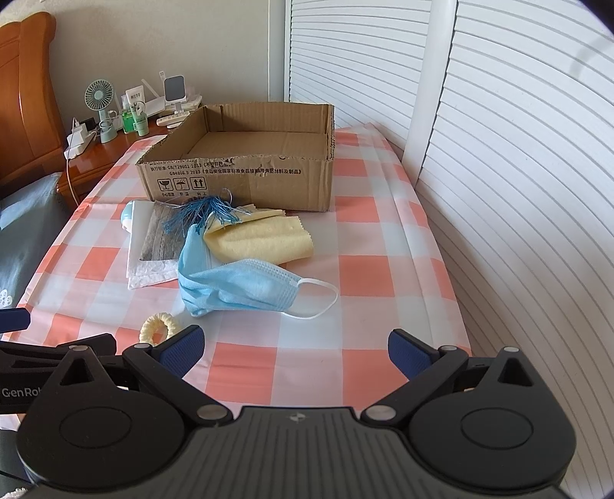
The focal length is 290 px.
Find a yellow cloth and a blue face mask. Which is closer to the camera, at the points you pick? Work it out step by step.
Yellow cloth: at (269, 236), depth ≈ 28.7 cm
Blue face mask: at (244, 285), depth ≈ 22.9 cm
Depths: 22.9 < 28.7
Closer to the camera: blue face mask
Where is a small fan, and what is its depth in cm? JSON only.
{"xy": [99, 94], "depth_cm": 60.9}
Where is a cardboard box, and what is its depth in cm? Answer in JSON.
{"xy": [244, 158], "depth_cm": 30.7}
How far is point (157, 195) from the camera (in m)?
0.351
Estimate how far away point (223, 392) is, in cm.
21.3
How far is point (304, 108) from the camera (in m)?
0.481
